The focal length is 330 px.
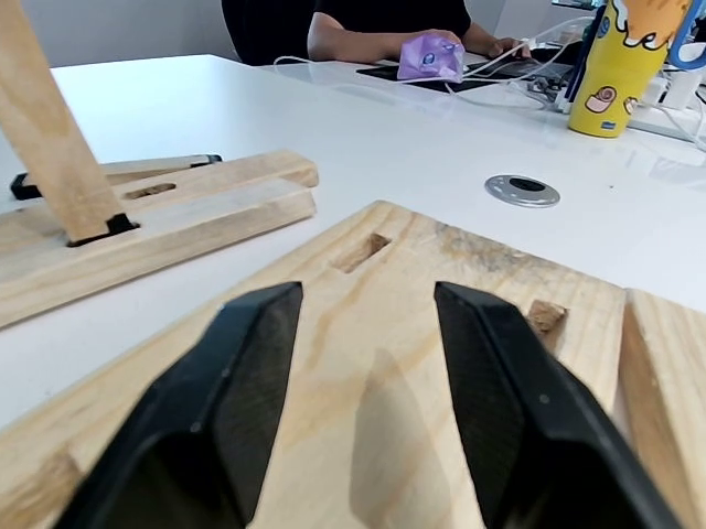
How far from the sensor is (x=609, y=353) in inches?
4.74

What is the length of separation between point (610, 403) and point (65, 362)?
0.631 ft

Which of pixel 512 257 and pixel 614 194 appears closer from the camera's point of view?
pixel 512 257

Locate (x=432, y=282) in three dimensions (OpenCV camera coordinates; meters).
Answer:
(0.033, 0.001, 0.145)

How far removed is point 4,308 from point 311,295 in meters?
0.13

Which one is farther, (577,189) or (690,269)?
(577,189)

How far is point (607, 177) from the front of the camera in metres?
0.32

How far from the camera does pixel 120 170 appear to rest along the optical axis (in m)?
0.25

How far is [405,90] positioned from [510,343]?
63.7 cm

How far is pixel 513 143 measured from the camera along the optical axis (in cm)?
38.5

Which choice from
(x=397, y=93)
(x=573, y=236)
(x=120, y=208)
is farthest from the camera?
(x=397, y=93)

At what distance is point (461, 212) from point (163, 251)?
0.19 m

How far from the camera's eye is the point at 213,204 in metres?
0.20

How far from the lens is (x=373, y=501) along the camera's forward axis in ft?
0.26

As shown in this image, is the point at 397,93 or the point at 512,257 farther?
the point at 397,93

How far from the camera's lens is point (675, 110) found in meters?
0.47

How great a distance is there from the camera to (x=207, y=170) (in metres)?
0.23

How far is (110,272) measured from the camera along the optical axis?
0.16 metres

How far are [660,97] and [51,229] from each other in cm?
70.0

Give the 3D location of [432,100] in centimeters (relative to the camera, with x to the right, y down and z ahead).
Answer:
(12.2, -29.5, 55.0)

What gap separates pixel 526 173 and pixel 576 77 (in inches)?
11.14

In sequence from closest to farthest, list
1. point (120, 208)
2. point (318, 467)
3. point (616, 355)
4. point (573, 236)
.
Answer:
point (318, 467) < point (616, 355) < point (120, 208) < point (573, 236)

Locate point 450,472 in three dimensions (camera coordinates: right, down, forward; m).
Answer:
(0.024, 0.049, 0.086)
